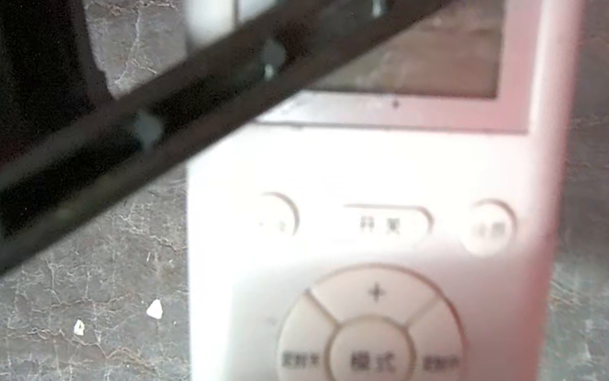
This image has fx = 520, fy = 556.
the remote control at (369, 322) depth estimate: 7.4 centimetres.
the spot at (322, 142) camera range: 7.0 centimetres.
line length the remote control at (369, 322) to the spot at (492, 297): 1.7 centimetres.
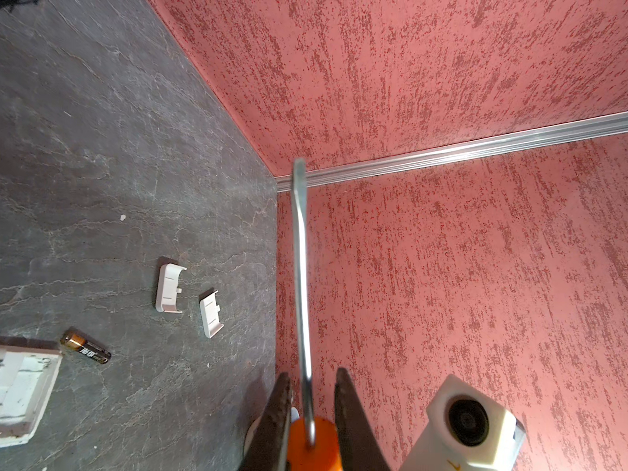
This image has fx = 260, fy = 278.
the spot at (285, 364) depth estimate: 69.0 centimetres.
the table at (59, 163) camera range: 23.0 centimetres.
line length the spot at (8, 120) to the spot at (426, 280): 72.6 centimetres.
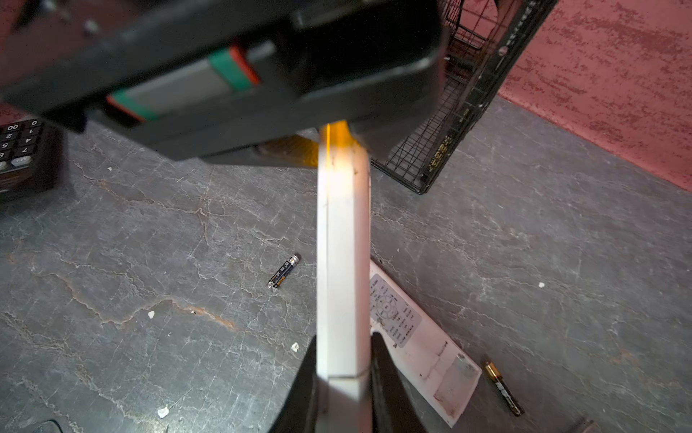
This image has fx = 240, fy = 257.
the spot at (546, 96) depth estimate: 42.1 centimetres.
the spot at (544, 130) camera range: 40.3 centimetres.
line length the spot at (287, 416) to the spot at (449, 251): 27.3 centimetres.
